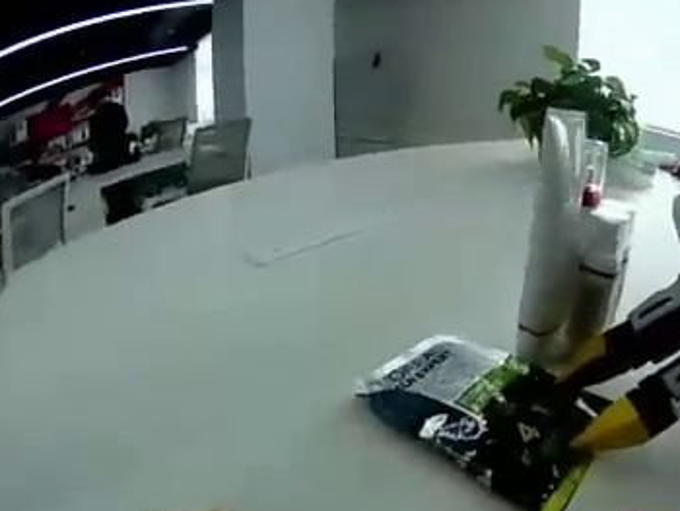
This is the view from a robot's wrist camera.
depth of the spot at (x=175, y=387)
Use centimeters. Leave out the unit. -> 30.5
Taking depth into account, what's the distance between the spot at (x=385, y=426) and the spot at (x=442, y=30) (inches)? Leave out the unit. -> 122.4
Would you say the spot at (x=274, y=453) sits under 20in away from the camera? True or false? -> True
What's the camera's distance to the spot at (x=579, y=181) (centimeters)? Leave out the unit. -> 22.9
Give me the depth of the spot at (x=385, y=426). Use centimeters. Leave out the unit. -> 24.1
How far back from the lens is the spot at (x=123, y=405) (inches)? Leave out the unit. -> 11.5
